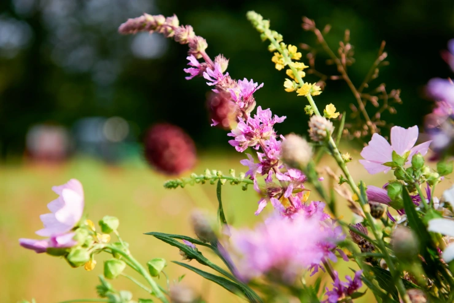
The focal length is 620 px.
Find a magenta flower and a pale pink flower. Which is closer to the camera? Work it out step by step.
Magenta flower: pixel (59, 219), depth ≈ 28.5 cm
Pale pink flower: pixel (386, 149), depth ≈ 32.2 cm
Depths: 28.5 < 32.2
Answer: magenta flower
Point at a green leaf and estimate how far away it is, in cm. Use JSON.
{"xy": [220, 204], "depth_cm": 33.1}
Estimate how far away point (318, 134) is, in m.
0.271
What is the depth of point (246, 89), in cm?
34.2
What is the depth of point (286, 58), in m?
0.354
